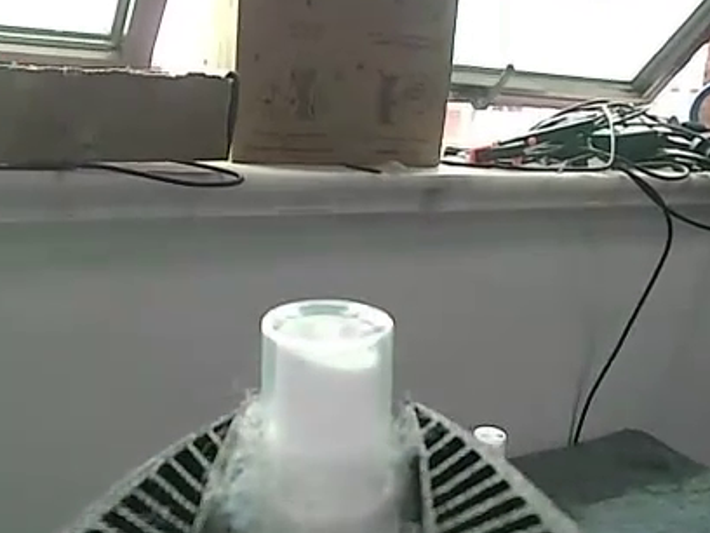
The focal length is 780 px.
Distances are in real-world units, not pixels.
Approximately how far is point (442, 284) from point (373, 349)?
0.541 m

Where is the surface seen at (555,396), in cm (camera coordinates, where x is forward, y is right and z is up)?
(74.7, 18.8, -12.2)

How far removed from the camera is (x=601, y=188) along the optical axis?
0.686 m

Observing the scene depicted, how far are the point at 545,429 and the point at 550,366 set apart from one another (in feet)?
0.206

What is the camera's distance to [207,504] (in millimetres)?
105

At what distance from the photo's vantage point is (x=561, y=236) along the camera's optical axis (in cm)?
70.4

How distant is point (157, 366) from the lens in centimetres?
52.6

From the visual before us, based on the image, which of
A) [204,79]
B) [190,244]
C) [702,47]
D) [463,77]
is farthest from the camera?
[702,47]

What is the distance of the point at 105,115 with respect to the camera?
451 millimetres

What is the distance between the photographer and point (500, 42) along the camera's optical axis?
112.0cm

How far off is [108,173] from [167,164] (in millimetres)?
37

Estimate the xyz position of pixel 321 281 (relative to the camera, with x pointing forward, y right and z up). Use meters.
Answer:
(0.582, -0.025, -0.011)

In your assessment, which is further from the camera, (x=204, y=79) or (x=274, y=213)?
(x=274, y=213)

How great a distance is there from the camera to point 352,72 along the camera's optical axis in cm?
56.5

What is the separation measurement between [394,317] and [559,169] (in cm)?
18.9

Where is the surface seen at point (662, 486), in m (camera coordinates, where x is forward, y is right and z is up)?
(0.694, 0.266, -0.191)

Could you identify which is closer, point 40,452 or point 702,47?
point 40,452

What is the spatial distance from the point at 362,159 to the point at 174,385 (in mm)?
214

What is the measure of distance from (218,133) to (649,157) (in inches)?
16.94

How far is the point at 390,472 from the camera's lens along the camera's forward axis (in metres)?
0.115

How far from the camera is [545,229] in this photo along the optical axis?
693 mm

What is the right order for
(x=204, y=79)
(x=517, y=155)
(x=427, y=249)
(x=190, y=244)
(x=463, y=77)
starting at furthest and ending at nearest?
(x=463, y=77)
(x=517, y=155)
(x=427, y=249)
(x=190, y=244)
(x=204, y=79)

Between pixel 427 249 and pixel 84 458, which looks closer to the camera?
pixel 84 458
